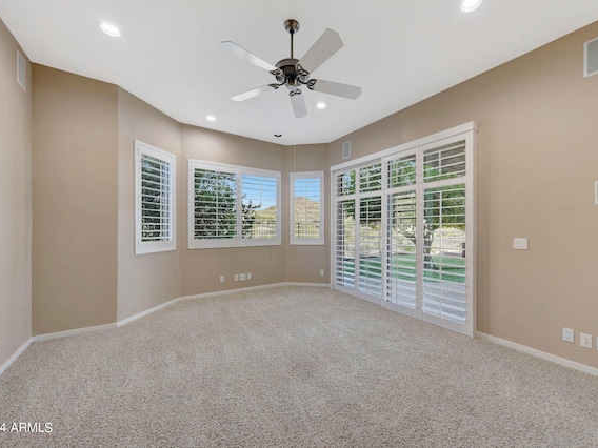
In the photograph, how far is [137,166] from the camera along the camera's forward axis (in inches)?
164

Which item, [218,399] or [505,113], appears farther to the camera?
[505,113]

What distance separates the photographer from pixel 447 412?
1954mm

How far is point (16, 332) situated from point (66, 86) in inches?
110

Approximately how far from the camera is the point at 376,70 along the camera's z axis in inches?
126

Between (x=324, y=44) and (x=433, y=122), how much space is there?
2394 millimetres

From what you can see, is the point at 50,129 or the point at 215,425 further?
the point at 50,129

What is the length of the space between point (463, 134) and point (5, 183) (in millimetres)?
4895

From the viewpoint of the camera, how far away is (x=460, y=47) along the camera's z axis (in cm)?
276

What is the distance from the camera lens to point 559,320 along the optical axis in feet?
8.53

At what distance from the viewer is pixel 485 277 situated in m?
3.21

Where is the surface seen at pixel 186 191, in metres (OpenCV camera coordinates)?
(-1.99, -0.57, 5.16)

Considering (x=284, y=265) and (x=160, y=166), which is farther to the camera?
(x=284, y=265)

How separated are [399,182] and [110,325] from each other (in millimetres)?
4481

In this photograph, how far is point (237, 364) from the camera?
2761mm

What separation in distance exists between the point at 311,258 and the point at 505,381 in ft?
13.6

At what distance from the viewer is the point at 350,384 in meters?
2.35

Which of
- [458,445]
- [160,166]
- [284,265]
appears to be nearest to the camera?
[458,445]

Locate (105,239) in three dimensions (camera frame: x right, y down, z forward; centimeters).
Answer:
(-246, 20, 376)

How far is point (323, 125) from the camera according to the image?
198 inches

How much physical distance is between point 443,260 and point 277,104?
3.16 meters

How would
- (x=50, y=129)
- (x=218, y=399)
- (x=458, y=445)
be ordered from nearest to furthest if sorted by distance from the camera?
(x=458, y=445), (x=218, y=399), (x=50, y=129)

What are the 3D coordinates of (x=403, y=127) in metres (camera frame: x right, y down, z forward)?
(1.63, -1.49, 4.27)
